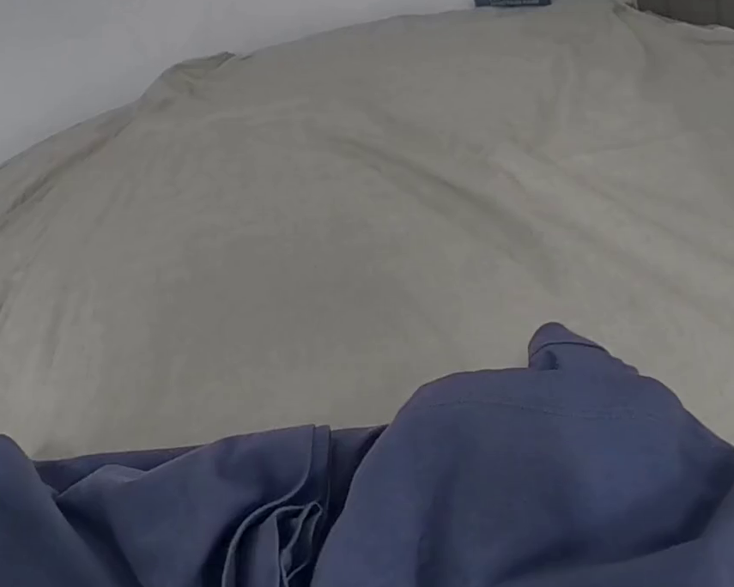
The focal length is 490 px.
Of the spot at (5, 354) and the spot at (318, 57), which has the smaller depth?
the spot at (5, 354)

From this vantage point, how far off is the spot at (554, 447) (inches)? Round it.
6 inches

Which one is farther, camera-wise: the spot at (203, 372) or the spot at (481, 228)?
the spot at (481, 228)

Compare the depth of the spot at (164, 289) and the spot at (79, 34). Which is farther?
the spot at (79, 34)

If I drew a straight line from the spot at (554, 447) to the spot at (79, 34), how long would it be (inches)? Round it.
50 inches

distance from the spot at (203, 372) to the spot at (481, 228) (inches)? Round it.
8 inches

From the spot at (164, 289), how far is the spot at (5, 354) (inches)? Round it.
6 inches

